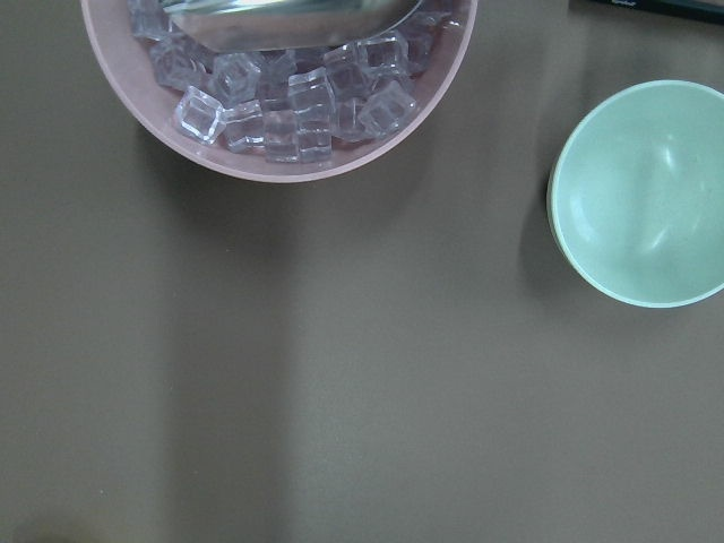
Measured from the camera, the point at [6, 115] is thirty-six centimetres away.
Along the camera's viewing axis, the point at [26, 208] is thirty-seven centimetres out.
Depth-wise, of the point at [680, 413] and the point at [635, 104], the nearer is the point at [635, 104].
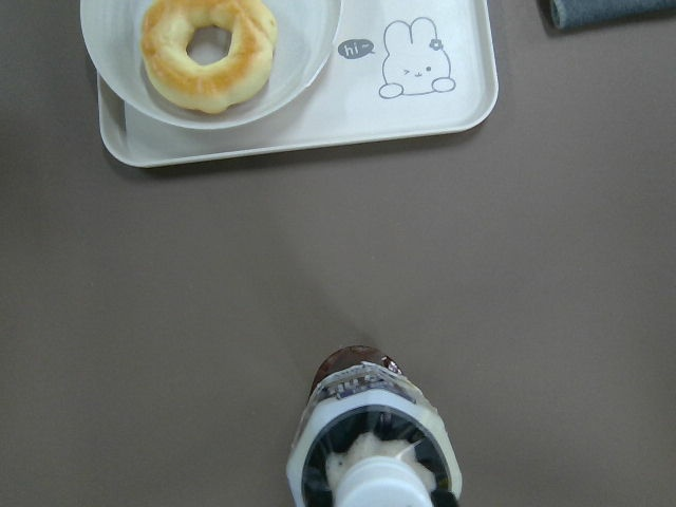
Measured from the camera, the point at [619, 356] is thirty-six centimetres away.
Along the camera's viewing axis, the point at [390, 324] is thirty-seven centimetres out.
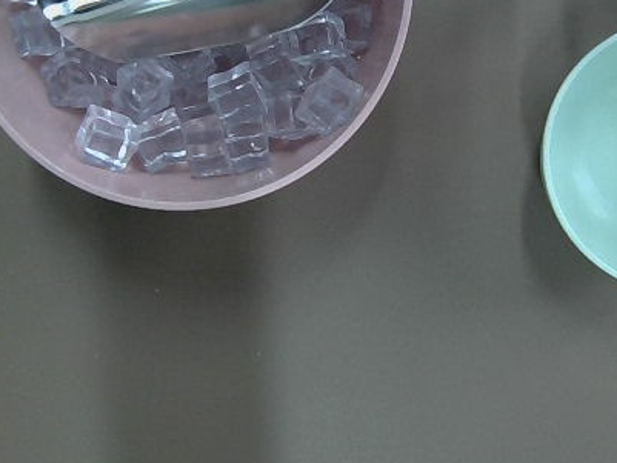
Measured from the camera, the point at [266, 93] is thirty-four centimetres away.
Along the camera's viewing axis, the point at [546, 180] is thirty-four centimetres out.
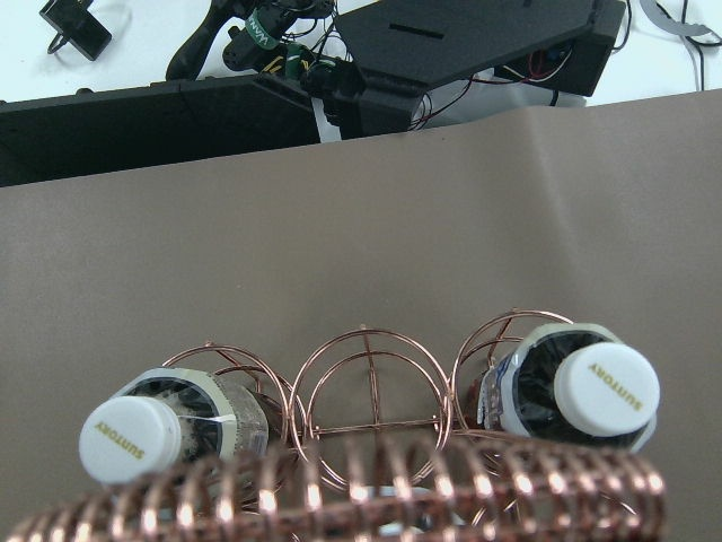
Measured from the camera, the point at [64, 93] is sixty-six centimetres away.
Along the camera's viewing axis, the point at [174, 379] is twenty-two centimetres out.
